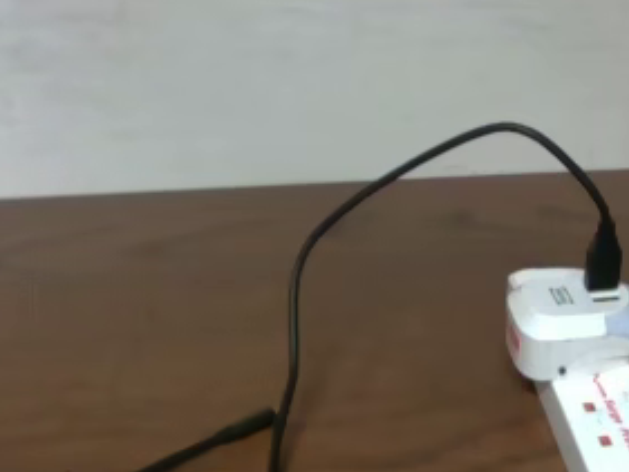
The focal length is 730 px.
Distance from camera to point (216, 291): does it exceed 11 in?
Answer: yes
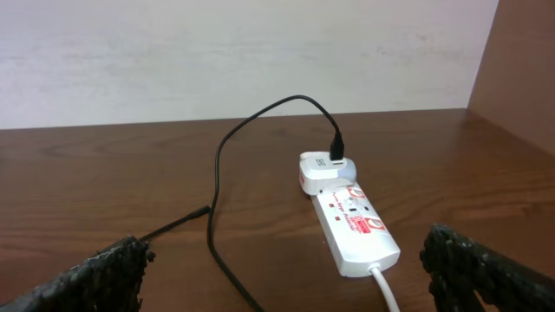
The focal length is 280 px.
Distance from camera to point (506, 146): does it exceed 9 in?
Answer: yes
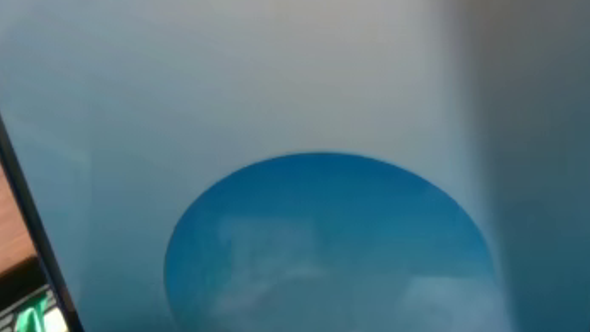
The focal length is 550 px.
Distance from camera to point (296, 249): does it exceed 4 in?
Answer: no
